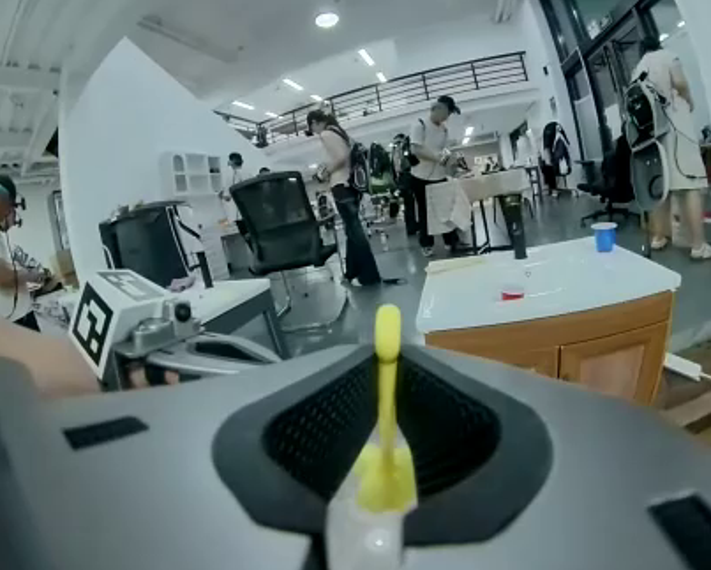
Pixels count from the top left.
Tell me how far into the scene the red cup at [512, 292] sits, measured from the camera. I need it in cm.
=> Close to 61.6 cm.
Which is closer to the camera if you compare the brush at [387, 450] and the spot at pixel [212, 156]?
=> The brush at [387, 450], I think.
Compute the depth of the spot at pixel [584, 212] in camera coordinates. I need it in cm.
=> It's about 277.5 cm away.
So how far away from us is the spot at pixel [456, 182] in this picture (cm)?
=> Approximately 186.1 cm.
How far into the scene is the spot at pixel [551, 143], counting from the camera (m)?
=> Roughly 3.892 m.
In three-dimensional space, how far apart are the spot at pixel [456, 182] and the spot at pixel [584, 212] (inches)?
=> Roughly 99.5 in in a straight line.
